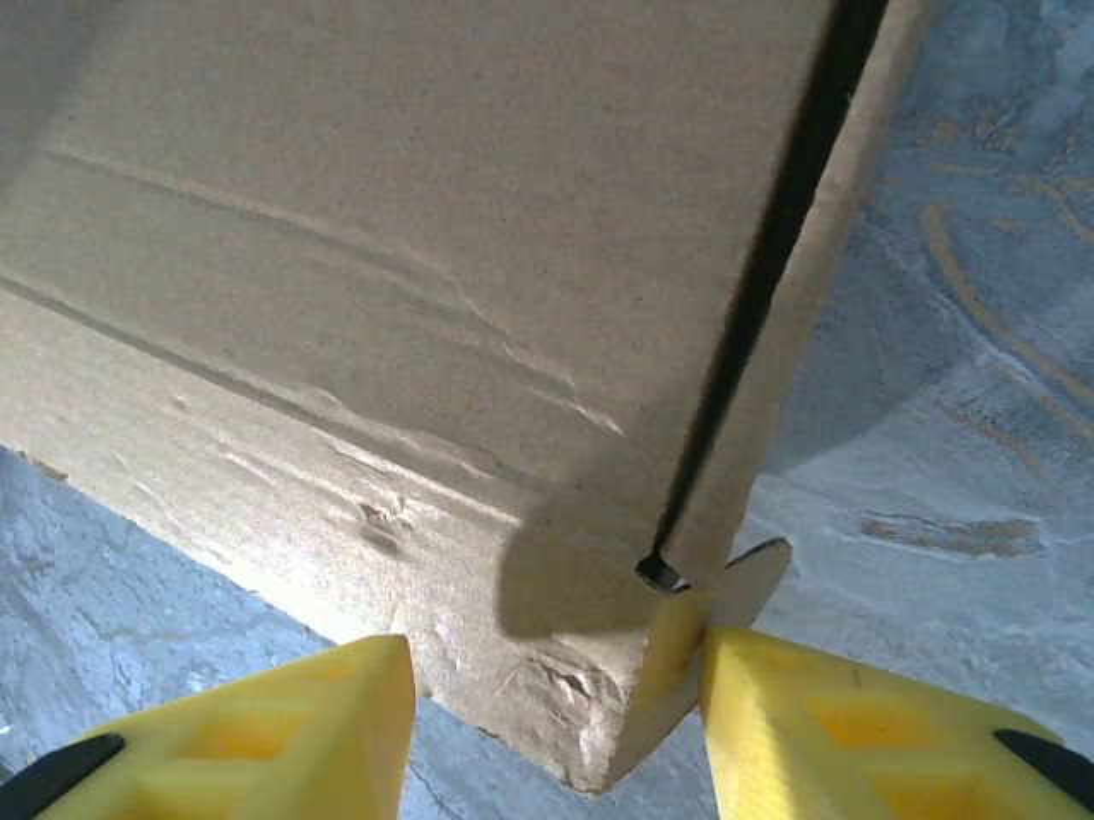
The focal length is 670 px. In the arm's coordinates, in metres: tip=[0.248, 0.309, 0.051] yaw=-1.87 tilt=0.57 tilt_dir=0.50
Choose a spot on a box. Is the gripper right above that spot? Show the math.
Box: at (373, 281)
Spot straight below the gripper: (556, 663)
Offset right in the picture ≈ -0.023 m
Offset up in the picture ≈ 0.054 m
Picture right, in the arm's axes = (cos(yaw), sin(yaw)) = (cos(-1.87), sin(-1.87)) = (-0.295, -0.956)
Picture up, in the arm's axes = (-sin(yaw), cos(yaw)) = (0.956, -0.295)
Move = offset right * picture right + offset up * picture up = -0.023 * (-0.295, -0.956) + 0.054 * (0.956, -0.295) = (0.058, 0.006) m
Target = tip + move = (0.248, 0.309) + (0.058, 0.006) = (0.306, 0.315) m
Distance to move = sqrt(0.058^2 + 0.006^2) = 0.058 m
Lined up (within 0.02 m)? 0.058 >= 0.02, so no
